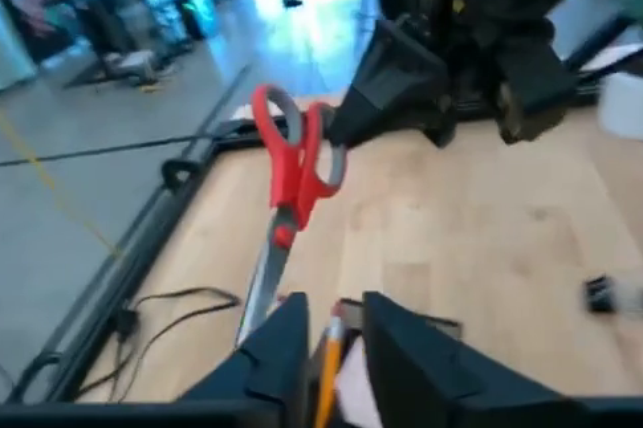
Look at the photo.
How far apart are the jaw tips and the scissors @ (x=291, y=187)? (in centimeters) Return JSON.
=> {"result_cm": 12.5}
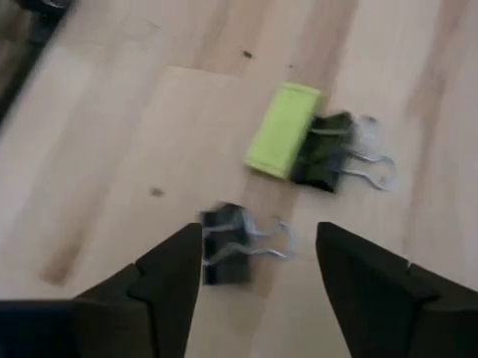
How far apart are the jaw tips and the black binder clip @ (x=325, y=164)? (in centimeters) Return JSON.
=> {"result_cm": 5.0}
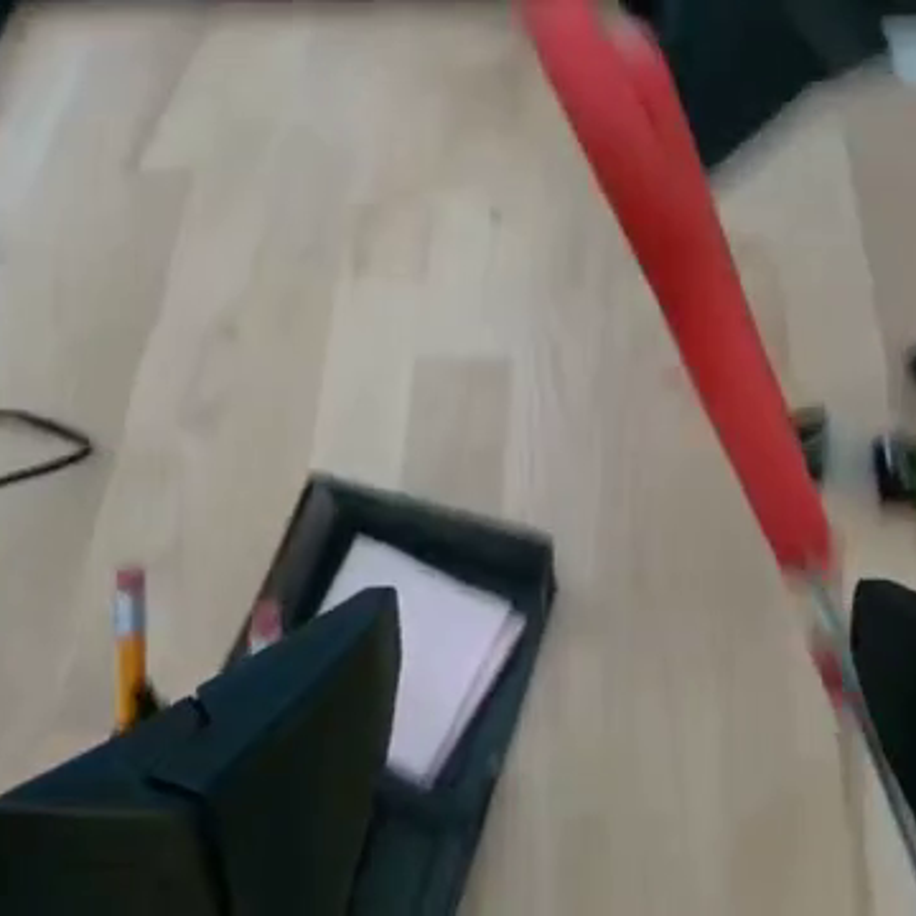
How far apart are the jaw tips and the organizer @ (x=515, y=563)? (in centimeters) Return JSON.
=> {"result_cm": 22.9}
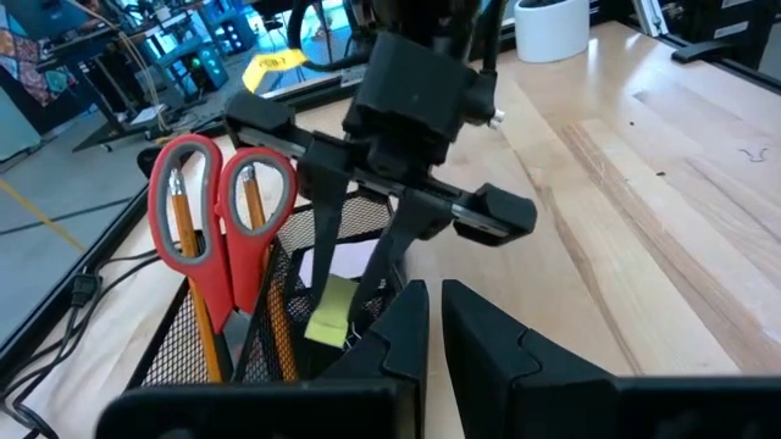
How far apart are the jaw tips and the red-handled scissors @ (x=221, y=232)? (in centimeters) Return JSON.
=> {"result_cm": 13.3}
